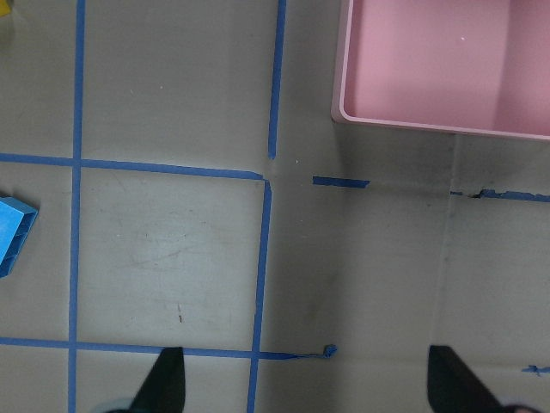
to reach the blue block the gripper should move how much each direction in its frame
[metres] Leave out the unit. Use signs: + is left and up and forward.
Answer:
(0.320, 0.012, 0.309)
